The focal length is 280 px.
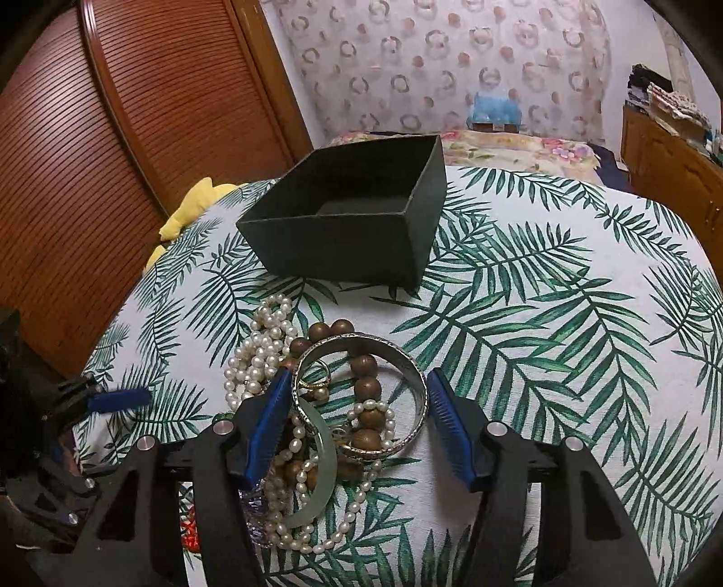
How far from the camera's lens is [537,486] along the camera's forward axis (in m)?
0.08

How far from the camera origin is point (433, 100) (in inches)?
59.68

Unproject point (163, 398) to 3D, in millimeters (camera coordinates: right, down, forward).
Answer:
(-158, 75, 174)

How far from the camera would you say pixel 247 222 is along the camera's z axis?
17.6cm

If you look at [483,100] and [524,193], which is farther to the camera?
[483,100]

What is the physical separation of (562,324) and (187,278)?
350 millimetres

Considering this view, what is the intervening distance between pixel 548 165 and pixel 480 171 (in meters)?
0.88

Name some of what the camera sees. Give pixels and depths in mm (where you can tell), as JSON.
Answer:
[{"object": "wooden bead bracelet", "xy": [366, 384]}, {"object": "wooden slatted wardrobe", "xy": [113, 136]}, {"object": "empty black box", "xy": [353, 226], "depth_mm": 143}, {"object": "pale jade bangle", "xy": [323, 470]}, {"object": "silver bangle", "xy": [407, 375]}, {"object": "pearl necklace", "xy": [258, 357]}]

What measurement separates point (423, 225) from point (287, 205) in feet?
0.42

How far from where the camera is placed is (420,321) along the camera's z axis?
0.16 metres

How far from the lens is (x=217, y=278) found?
25.3 centimetres

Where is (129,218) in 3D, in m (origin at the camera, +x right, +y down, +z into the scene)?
(-0.784, -0.294, 0.673)

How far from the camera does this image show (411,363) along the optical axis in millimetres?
133

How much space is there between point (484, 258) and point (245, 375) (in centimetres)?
17.1

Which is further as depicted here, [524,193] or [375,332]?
[524,193]

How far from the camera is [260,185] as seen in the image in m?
0.40

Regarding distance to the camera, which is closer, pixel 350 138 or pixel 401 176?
pixel 401 176

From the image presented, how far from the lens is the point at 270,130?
1.11 meters
